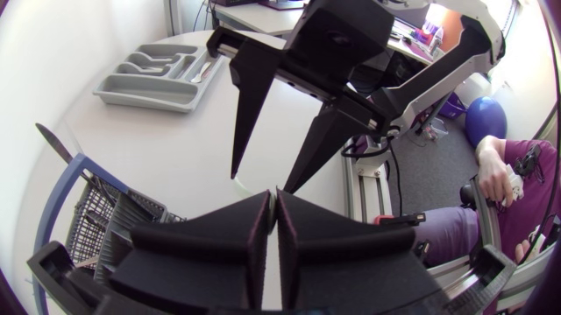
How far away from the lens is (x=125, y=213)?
0.662 ft

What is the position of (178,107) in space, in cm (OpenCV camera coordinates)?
(-20.8, -7.9, 40.3)

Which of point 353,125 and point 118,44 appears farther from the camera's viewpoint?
point 118,44

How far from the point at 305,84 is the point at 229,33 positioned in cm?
6.9

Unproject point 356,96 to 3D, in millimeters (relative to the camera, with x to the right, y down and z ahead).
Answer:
(66, -36, 143)

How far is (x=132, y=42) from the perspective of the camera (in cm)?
70.2

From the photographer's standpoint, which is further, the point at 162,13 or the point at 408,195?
the point at 408,195

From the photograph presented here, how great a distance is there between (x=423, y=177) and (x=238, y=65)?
1.764m

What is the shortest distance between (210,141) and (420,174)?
1.645 meters

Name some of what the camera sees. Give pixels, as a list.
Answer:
- organizer [159, 73]

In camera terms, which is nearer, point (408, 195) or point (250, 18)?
point (250, 18)

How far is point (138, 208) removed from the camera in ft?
0.760

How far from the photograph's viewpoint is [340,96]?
139mm

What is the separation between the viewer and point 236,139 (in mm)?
132

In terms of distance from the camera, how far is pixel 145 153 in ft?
1.193

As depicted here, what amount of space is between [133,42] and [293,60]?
1.004 metres

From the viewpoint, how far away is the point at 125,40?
649mm

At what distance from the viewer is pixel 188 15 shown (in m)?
1.003
